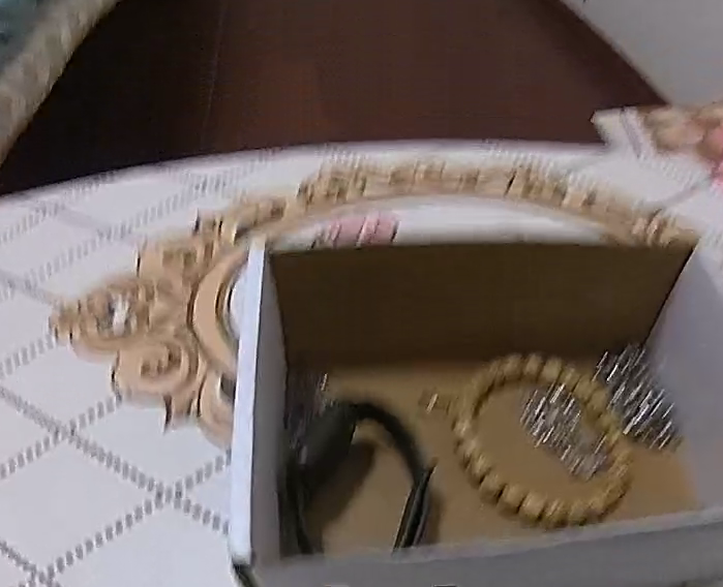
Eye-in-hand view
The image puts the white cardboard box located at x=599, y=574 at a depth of 7 inches.
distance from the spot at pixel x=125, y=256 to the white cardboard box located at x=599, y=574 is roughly 11 inches
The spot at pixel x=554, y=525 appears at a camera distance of 9 inches.
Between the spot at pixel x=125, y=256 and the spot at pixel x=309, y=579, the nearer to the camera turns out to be the spot at pixel x=309, y=579.
